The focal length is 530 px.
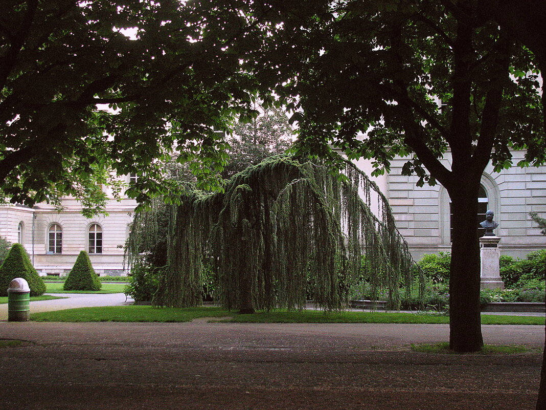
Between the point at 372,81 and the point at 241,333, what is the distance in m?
5.51

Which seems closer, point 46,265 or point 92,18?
point 92,18

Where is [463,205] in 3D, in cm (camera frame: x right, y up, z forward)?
(296, -1, 820)

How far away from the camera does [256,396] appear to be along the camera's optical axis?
17.6 ft

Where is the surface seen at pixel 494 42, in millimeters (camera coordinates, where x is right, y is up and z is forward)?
(3471, 2538, 8266)

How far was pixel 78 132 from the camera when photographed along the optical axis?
24.8 feet

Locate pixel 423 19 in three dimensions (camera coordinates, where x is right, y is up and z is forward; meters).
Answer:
(2.36, 2.92, 8.30)

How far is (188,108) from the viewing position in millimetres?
10031

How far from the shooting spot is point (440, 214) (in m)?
27.3

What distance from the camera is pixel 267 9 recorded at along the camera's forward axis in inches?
314

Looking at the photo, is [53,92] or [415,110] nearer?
[53,92]

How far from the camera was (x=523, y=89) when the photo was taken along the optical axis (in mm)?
10195

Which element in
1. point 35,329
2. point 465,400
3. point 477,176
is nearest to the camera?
point 465,400

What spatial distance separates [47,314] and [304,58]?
35.2ft

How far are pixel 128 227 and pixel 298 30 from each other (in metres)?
42.1

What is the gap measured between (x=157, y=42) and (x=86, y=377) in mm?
4648

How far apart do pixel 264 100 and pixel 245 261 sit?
17.5 ft

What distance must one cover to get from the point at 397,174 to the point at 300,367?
70.8ft

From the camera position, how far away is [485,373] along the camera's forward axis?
6.51m

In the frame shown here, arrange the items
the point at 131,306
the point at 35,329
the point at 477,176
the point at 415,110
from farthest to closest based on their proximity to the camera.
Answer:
the point at 131,306 > the point at 35,329 > the point at 415,110 > the point at 477,176

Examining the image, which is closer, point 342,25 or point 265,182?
point 342,25

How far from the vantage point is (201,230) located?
49.7 ft

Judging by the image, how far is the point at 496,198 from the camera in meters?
27.1
